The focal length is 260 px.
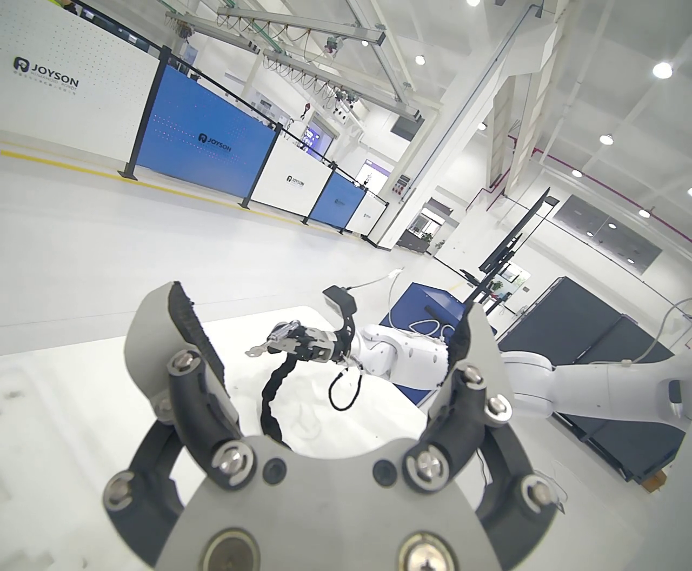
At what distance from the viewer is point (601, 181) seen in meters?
4.927

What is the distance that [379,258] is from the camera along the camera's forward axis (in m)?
5.657

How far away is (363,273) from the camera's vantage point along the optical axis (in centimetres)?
410.7

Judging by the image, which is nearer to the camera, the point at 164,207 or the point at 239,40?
the point at 164,207

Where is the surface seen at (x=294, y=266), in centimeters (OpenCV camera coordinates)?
(-40.3, -25.3, 286.6)

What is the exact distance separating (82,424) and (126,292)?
128.7 centimetres

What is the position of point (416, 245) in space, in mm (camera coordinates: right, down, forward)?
(2391, -1244, 7204)

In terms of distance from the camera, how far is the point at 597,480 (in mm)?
2528

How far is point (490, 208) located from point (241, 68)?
21.675 ft

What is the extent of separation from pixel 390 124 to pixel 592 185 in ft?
15.108

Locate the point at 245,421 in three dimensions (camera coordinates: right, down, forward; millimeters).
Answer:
(-152, 234, 454)

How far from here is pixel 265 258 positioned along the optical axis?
2.651m

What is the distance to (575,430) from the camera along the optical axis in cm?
338.3

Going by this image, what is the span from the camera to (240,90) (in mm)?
5378

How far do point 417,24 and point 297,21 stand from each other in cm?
210.4

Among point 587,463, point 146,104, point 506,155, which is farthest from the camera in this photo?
point 506,155

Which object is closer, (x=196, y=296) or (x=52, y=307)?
(x=52, y=307)

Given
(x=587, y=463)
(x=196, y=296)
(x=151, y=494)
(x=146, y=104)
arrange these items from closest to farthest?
(x=151, y=494)
(x=196, y=296)
(x=146, y=104)
(x=587, y=463)

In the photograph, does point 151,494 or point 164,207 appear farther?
point 164,207

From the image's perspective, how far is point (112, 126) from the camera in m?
2.064

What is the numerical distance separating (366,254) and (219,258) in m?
3.785

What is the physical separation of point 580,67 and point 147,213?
634.0cm

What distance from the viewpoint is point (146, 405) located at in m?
0.383
